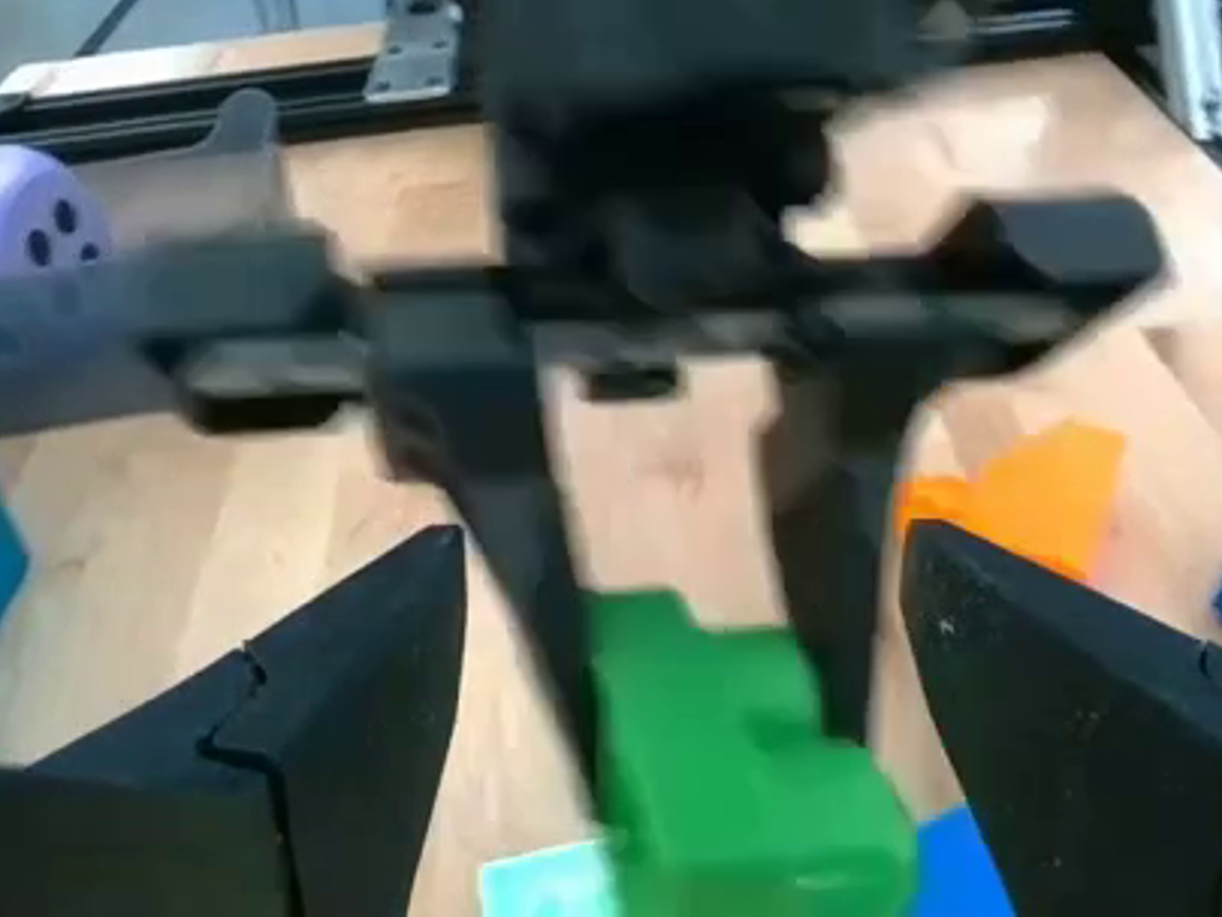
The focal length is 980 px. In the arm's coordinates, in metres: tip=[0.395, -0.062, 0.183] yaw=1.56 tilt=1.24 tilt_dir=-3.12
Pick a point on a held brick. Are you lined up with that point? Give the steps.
Held brick: at (731, 749)
Spot straight below the gripper: (685, 727)
Error right in the picture ≈ 0.006 m
Error up in the picture ≈ -0.003 m
Picture right, in the arm's axes = (cos(yaw), sin(yaw)) = (cos(1.56), sin(1.56)) = (0.011, 1.000)
Picture up, in the arm's axes = (-sin(yaw), cos(yaw)) = (-1.000, 0.011)
Move = error right * picture right + error up * picture up = 0.006 * (0.011, 1.000) + (-0.003) * (-1.000, 0.011) = (0.003, 0.006) m
Goal = tip + move = (0.395, -0.062) + (0.003, 0.006) = (0.398, -0.056) m
Length of the move = sqrt(0.003^2 + 0.006^2) = 0.007 m
Lined up (within 0.02 m)? 0.007 < 0.02, so yes
